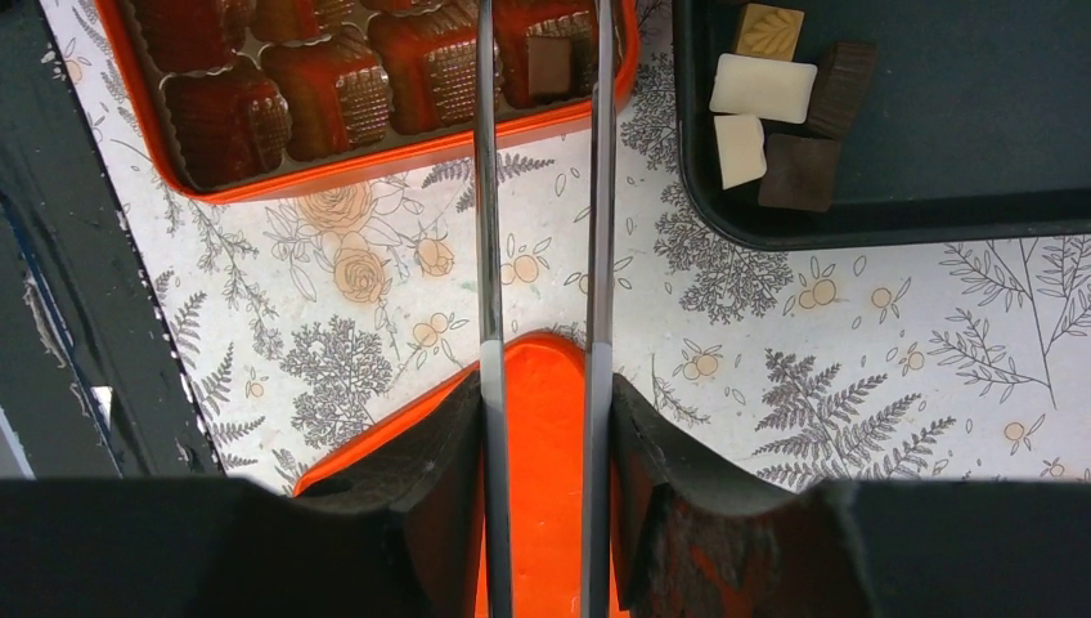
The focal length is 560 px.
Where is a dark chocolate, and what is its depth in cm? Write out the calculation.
Position in the image: (550, 67)
Edge pixels: (528, 68), (571, 68)
Size in pixels = 571 - 528 = 43 px
True size ≈ 1.6 cm
Distance = focal length · true size / size in pixels = 560 · 1.6 / 43 = 20.8 cm
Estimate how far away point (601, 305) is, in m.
0.12
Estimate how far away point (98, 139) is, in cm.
27.0
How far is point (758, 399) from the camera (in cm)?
25.9
